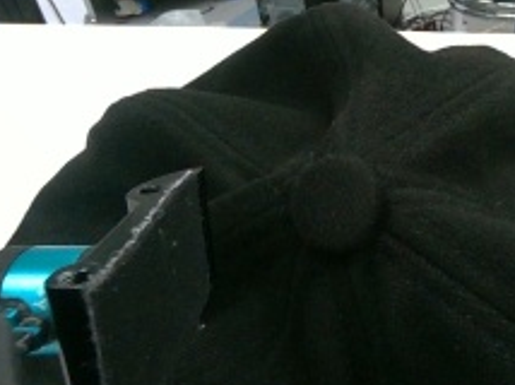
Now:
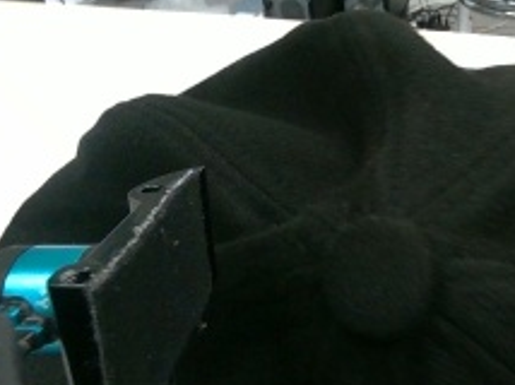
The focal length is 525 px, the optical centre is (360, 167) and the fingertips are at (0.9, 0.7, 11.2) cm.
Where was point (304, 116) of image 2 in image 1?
[285, 98]
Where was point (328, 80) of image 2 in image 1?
[305, 66]
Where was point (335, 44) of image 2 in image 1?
[309, 32]
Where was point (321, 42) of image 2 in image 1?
[297, 32]
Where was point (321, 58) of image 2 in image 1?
[297, 46]
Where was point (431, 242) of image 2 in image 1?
[377, 174]
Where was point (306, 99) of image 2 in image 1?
[287, 84]
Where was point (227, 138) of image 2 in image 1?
[217, 117]
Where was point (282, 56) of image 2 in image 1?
[265, 48]
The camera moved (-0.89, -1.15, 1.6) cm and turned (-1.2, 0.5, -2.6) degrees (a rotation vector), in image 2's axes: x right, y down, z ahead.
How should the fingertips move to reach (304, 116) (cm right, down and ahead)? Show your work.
In image 1: (285, 98)
Lens distortion: small
Without the rotation = (285, 98) rotated by (1.2, -0.5, 2.6) degrees = (284, 83)
Disparity in y = 83 - 116 = -33 px
Pixels from centre = 83 - 167 = -84 px
Depth = (focal length * move down - pixels from centre * move ahead) / disparity = (525 * (-1.15) - (-84) * 1.6) / (-33) = (-603.75 - (-134.4)) / (-33) = -469.35 / (-33) = 14.2 cm
Right of the camera = (x - centre x) * depth / focal length = (304 - 360) * 14.2 / 525 = -1.5 cm
Down from the camera = (y - centre y) * depth / focal length = (116 - 167) * 14.2 / 525 = -1.4 cm
Offset = (right, down, depth) - fingertips = (-1.5, -1.4, 14.2) - (0.9, 0.7, 11.2) = (-2.4, -2.1, 3.0) cm
Between the fingers? no
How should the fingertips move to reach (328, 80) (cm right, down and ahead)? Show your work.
In image 1: (305, 66)
Lens distortion: small
Without the rotation = (305, 66) rotated by (1.2, -0.5, 2.6) degrees = (305, 52)
Disparity in y = 52 - 80 = -28 px
Pixels from centre = 52 - 167 = -115 px
Depth = (focal length * move down - pixels from centre * move ahead) / disparity = (525 * (-1.15) - (-115) * 1.6) / (-28) = (-603.75 - (-184)) / (-28) = -419.75 / (-28) = 15.0 cm
Right of the camera = (x - centre x) * depth / focal length = (328 - 360) * 15.0 / 525 = -0.9 cm
Down from the camera = (y - centre y) * depth / focal length = (80 - 167) * 15.0 / 525 = -2.5 cm
Offset = (right, down, depth) - fingertips = (-0.9, -2.5, 15.0) - (0.9, 0.7, 11.2) = (-1.8, -3.2, 3.8) cm
Between the fingers? no
